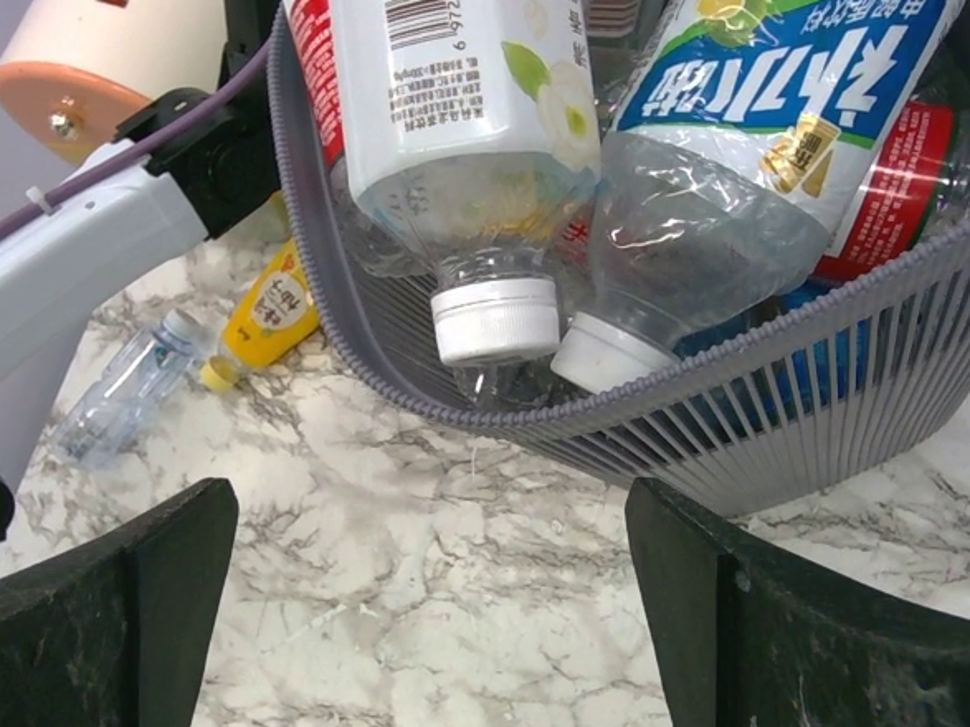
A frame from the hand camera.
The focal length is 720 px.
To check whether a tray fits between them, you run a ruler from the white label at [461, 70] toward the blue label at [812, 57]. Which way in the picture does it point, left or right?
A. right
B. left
A
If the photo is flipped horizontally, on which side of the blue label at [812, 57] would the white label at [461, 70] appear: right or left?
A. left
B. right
B
